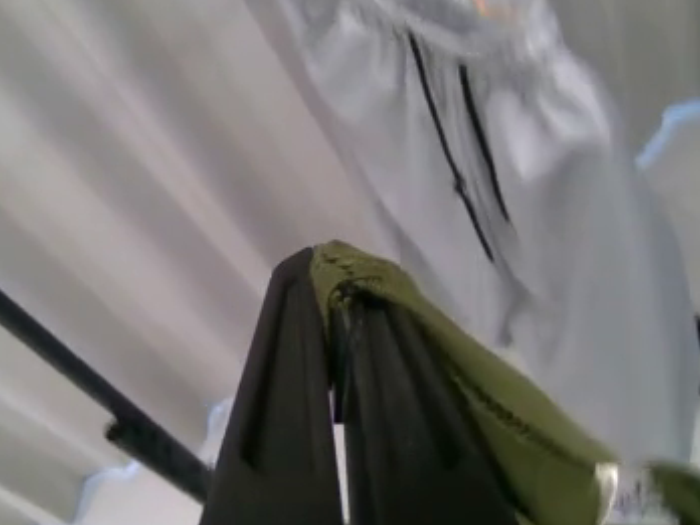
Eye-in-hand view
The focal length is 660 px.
Taking depth into account, the surface at <113, 240> and the surface at <304, 111> are 413 millimeters apart.
From the camera's viewpoint, the closer of the surface at <188, 429> and the surface at <113, 240> is the surface at <113, 240>.
Seen from the camera, the surface at <176, 151> lies at a depth of 1101 millimeters.
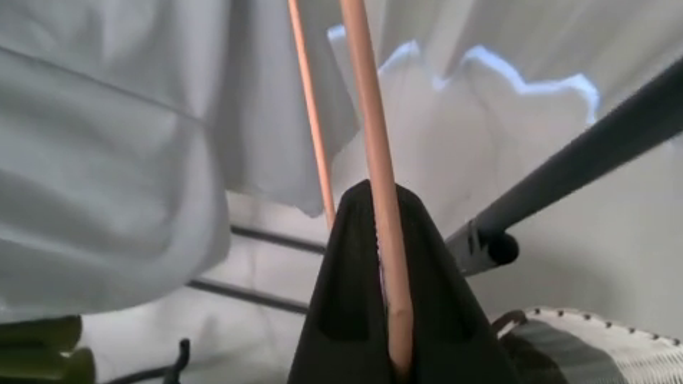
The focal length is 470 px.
Taking depth into account, the surface at <637, 10> and the surface at <682, 27> are 93 millimeters apart.
From the camera's viewpoint, the closer of the surface at <637, 10> and the surface at <632, 290> is the surface at <637, 10>.
Seen from the camera, the surface at <682, 27> lies at a depth of 866 millimeters.
